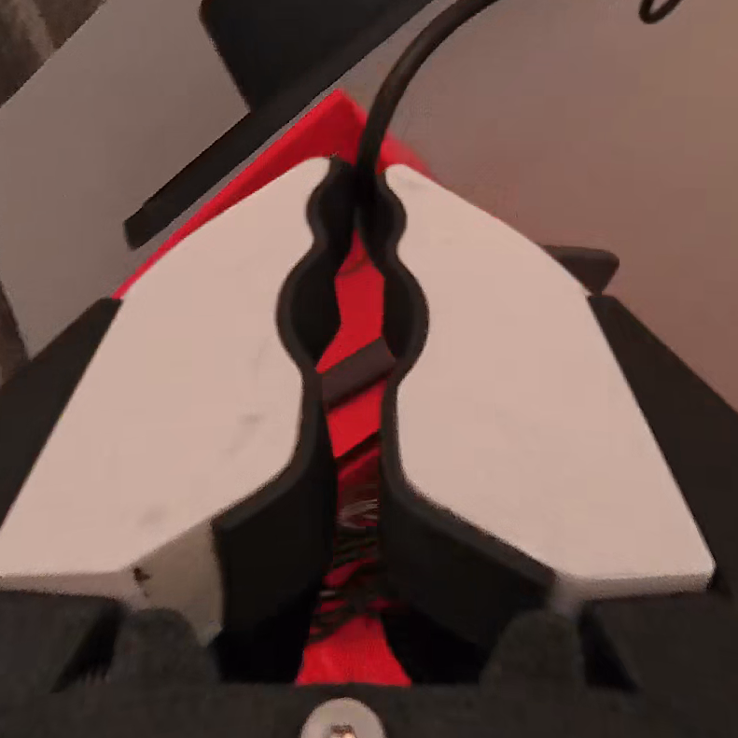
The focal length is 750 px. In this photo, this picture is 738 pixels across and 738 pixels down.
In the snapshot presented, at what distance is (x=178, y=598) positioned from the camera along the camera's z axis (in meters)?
0.070

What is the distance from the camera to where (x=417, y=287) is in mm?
96

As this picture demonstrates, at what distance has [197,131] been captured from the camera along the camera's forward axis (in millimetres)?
510

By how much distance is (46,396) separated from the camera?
0.083 meters

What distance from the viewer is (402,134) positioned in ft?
1.458

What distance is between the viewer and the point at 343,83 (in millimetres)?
457

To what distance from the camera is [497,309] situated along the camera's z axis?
94mm

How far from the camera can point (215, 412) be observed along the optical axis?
3.21 inches
